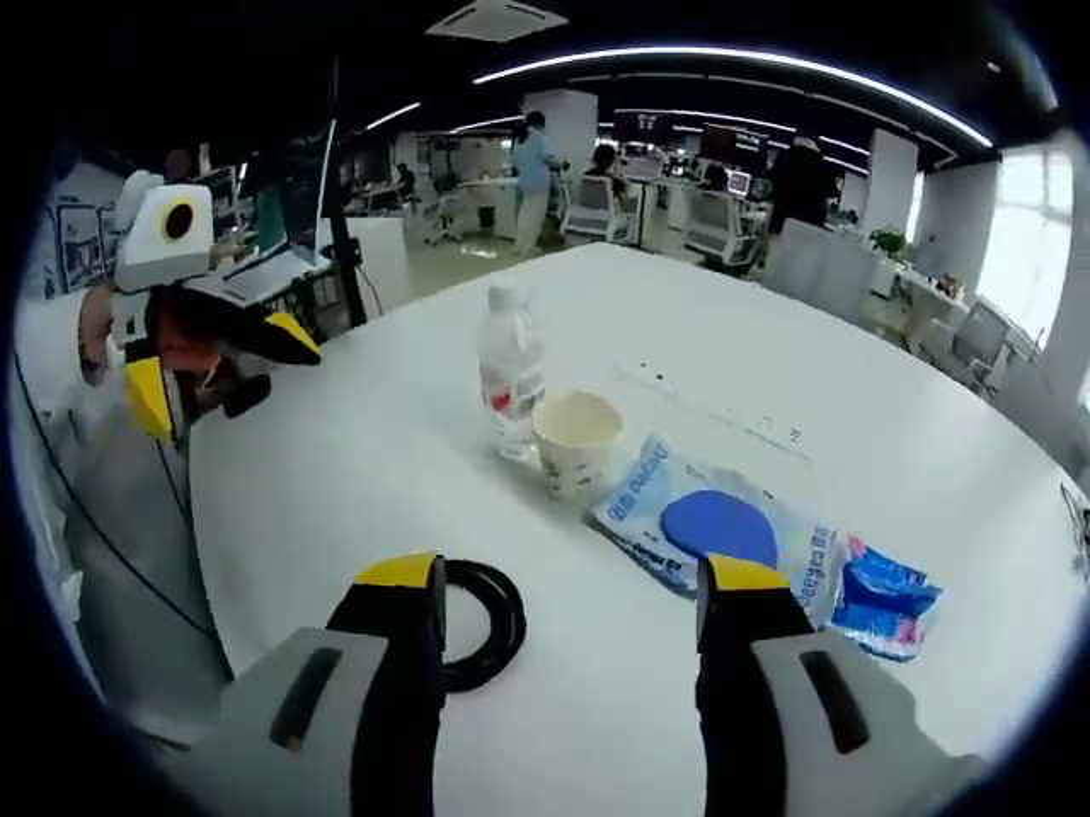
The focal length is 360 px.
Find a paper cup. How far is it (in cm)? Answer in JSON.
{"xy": [576, 426], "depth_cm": 29.4}
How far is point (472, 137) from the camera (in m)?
4.245
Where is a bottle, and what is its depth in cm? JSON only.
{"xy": [508, 341], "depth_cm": 27.5}
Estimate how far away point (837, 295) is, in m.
1.082
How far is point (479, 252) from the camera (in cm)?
379.3
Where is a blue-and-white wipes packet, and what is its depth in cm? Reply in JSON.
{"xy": [811, 552], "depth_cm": 23.3}
